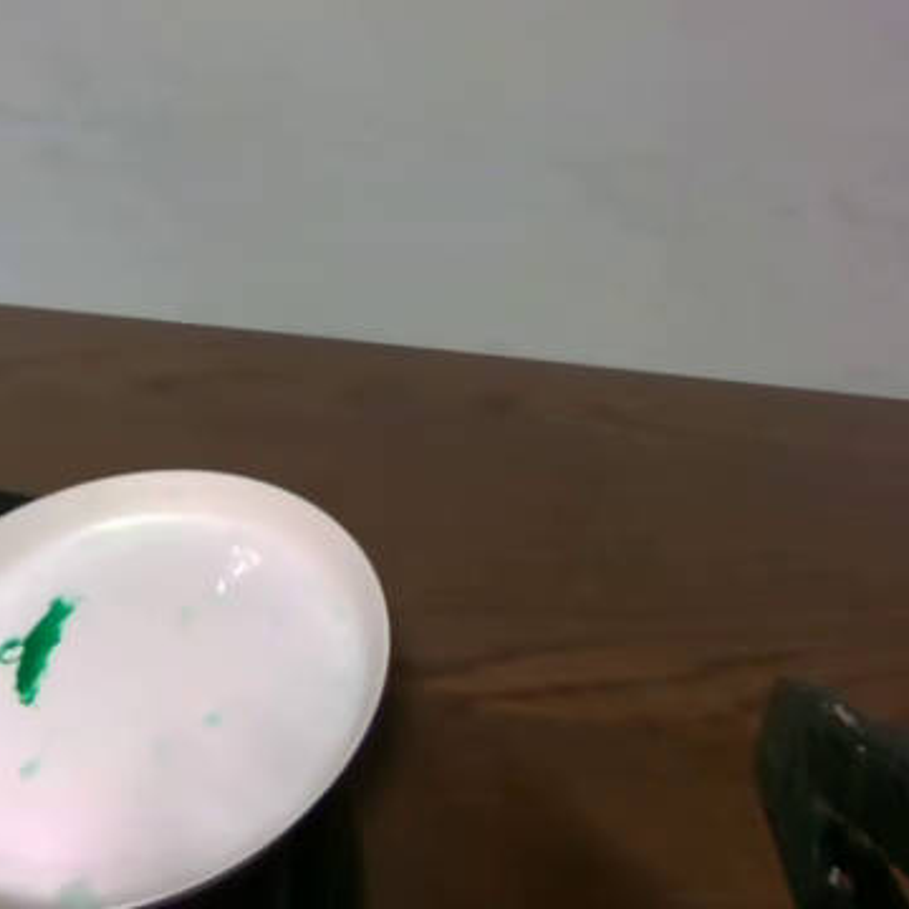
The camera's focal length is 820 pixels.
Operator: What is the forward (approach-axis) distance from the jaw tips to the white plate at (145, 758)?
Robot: Counting only the direction the gripper points, the white plate at (145, 758) is ahead of the jaw tips by 12.6 centimeters.
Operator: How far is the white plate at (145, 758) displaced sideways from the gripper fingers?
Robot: The lateral move that lines the hand up with the white plate at (145, 758) is 6.2 centimeters left.
